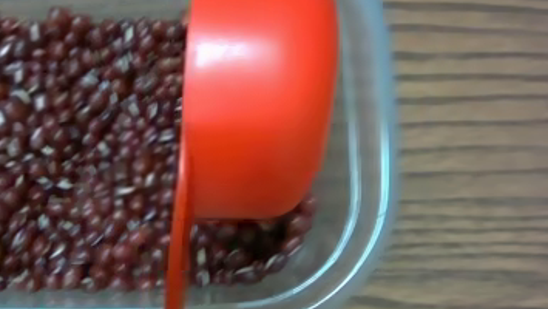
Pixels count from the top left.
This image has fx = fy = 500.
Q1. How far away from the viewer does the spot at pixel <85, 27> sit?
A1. Close to 0.163 meters.

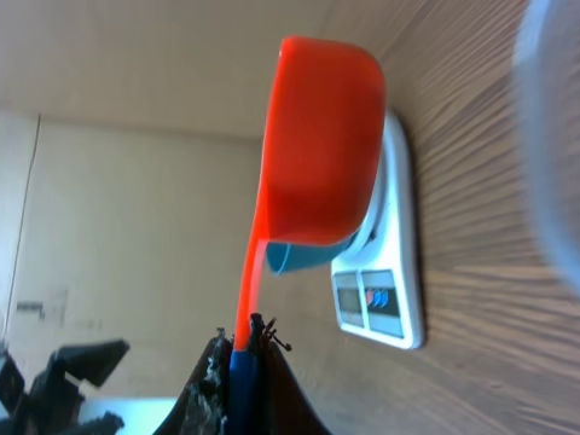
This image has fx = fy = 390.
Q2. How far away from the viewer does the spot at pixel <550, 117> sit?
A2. Close to 0.130 meters.

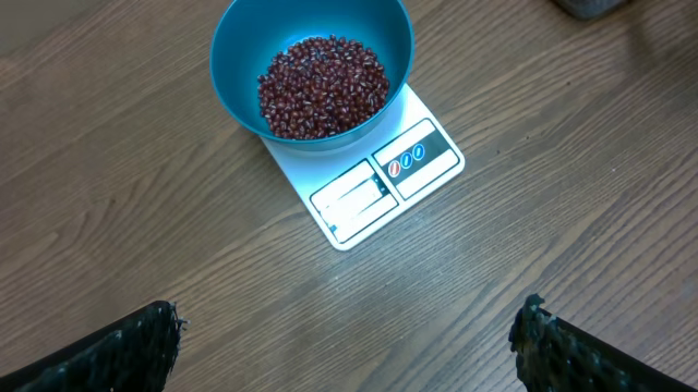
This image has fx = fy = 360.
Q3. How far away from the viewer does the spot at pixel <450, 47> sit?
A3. Close to 0.390 meters.

